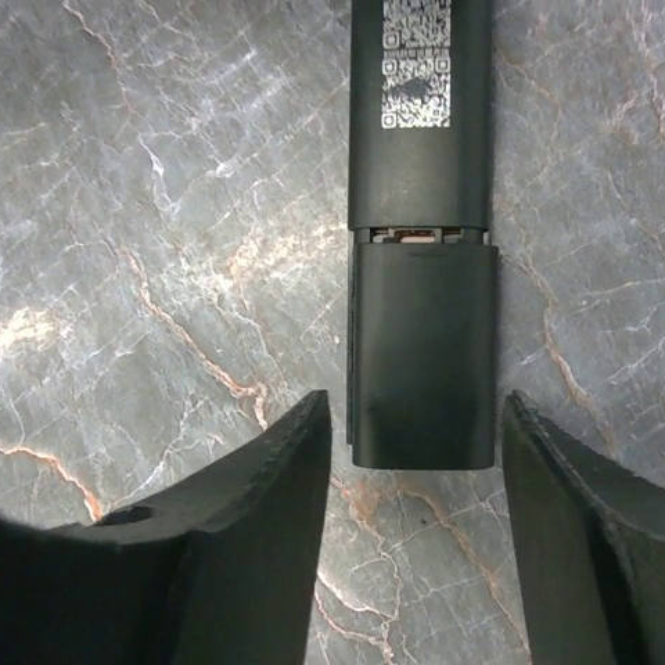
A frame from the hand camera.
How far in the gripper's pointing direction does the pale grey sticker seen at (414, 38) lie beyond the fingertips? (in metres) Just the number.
0.082
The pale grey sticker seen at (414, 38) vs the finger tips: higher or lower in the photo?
higher
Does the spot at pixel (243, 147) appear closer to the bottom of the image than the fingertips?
no
